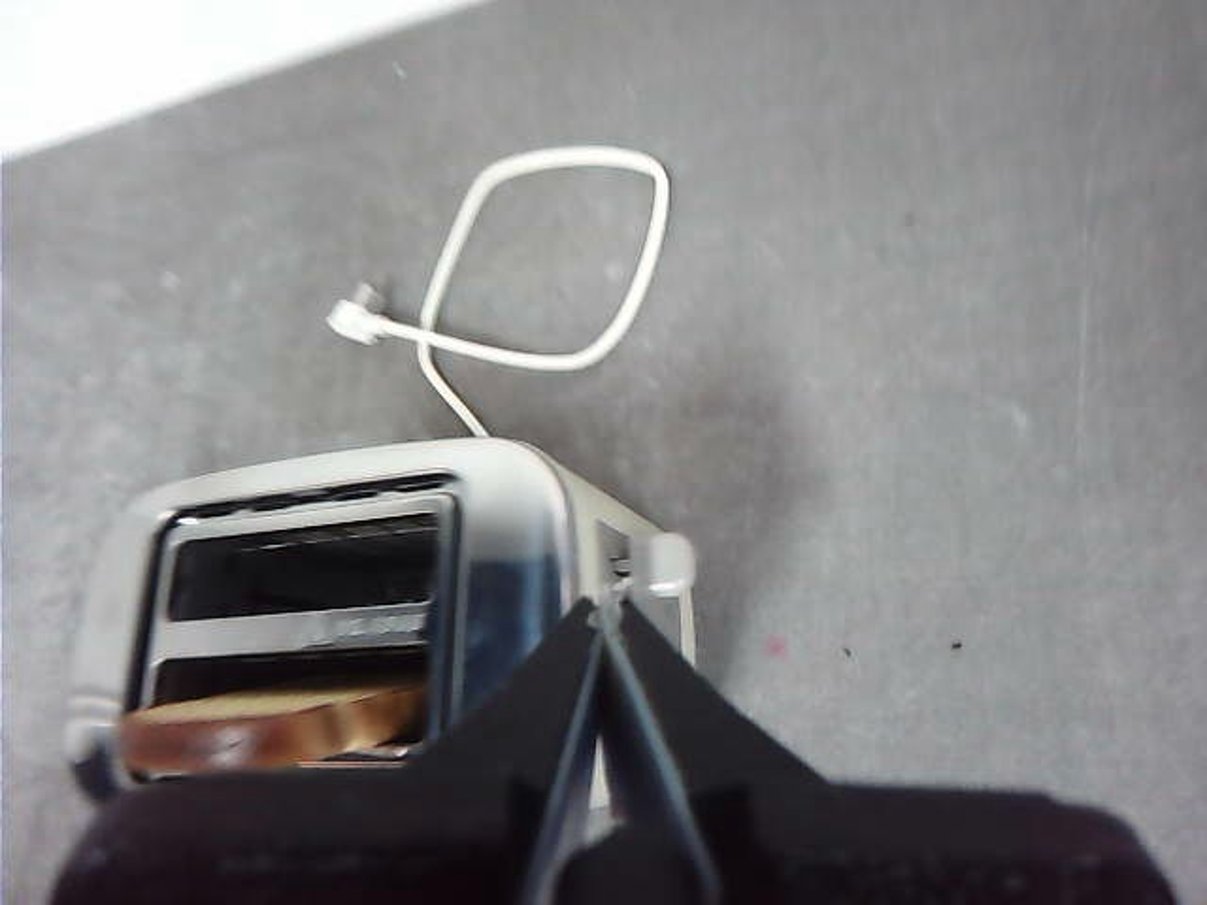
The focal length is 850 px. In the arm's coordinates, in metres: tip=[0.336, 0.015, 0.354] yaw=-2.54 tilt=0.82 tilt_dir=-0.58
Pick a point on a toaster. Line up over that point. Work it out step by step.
Toaster: pixel (429, 557)
Going straight down, the gripper lands at: (868, 735)
Error right in the image ~ -0.159 m
Error up in the image ~ 0.065 m
Image right, in the arm's axes = (cos(yaw), sin(yaw)) = (cos(-2.54), sin(-2.54)) = (-0.824, -0.566)
Image up, in the arm's axes = (-sin(yaw), cos(yaw)) = (0.566, -0.824)
Move = error right * image right + error up * image up = -0.159 * (-0.824, -0.566) + 0.065 * (0.566, -0.824) = (0.168, 0.036) m
Goal = tip + move = (0.336, 0.015) + (0.168, 0.036) = (0.504, 0.051) m
Distance to move = sqrt(0.168**2 + 0.036**2) = 0.172 m
Lined up before moving (within 0.02 m)? 0.172 >= 0.02, so no
